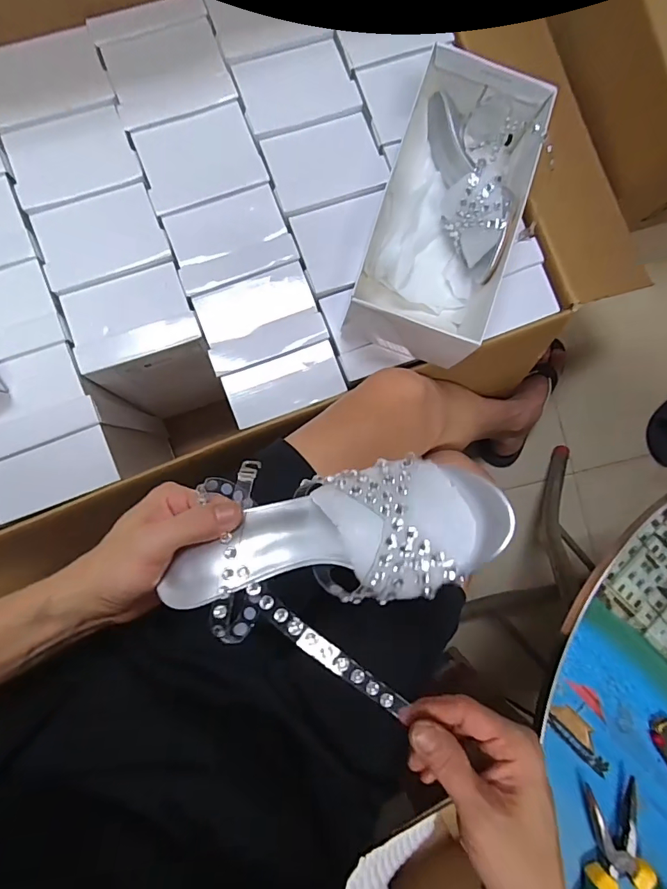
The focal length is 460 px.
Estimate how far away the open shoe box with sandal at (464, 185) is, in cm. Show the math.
Opposite edges: (503, 66), (409, 353)
Physical size ~ 33.9 cm
Apparent size = sqrt((503 - 409)**2 + (353 - 66)**2) = 302 px
Depth = focal length * physical size / apparent size = 460 * 33.9 / 302 = 51.6 cm
